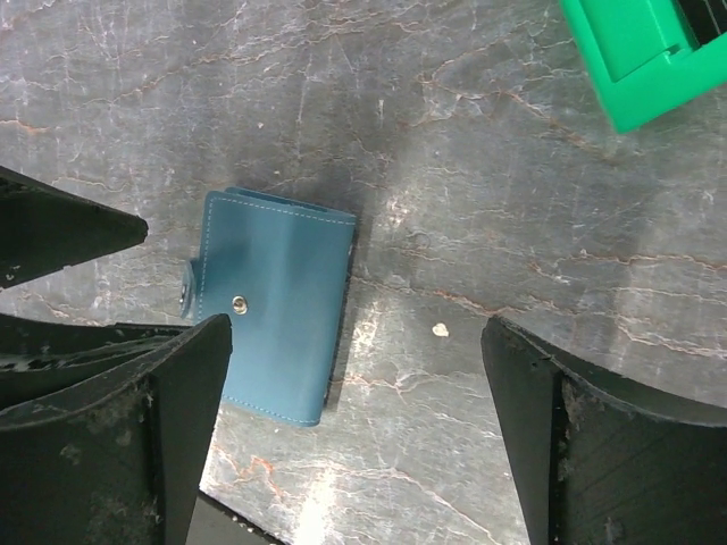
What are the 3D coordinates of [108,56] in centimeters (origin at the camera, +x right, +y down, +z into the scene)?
(-15.1, -13.0, 26.3)

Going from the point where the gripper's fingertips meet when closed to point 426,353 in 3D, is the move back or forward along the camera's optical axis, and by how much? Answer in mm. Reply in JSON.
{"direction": "forward", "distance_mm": 56}

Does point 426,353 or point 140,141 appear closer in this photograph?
point 426,353

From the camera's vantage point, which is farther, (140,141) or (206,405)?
(140,141)

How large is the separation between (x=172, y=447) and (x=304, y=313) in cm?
11.1

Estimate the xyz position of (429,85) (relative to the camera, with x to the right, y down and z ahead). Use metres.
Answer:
(0.030, -0.082, 0.192)

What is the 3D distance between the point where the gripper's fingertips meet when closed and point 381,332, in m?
0.066

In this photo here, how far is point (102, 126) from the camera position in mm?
270

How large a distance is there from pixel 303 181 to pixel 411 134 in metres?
0.058

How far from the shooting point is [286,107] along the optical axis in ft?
0.721

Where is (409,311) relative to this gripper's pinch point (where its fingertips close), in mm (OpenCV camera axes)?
(24, 0, 57)

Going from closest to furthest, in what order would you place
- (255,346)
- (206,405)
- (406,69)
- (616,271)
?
(206,405)
(616,271)
(406,69)
(255,346)

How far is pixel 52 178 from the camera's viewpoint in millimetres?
293

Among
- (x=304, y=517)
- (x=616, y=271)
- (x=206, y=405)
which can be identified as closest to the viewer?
(x=206, y=405)

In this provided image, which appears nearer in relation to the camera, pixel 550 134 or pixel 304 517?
pixel 550 134

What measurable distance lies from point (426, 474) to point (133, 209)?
223mm

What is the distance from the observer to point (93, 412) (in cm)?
7.4

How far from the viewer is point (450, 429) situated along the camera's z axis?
205mm

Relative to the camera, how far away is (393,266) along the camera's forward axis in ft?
0.680

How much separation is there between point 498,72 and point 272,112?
11.0cm

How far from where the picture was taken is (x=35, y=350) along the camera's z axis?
4.42 inches

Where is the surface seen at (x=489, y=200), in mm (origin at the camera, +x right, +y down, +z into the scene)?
(54, -31, 188)

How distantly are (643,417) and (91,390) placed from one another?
98 millimetres

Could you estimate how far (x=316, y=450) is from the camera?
0.235m

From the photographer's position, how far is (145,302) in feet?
0.890

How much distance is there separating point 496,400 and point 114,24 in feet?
0.950

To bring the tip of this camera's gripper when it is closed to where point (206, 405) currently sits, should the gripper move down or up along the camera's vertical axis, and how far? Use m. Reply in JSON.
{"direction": "down", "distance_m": 0.020}
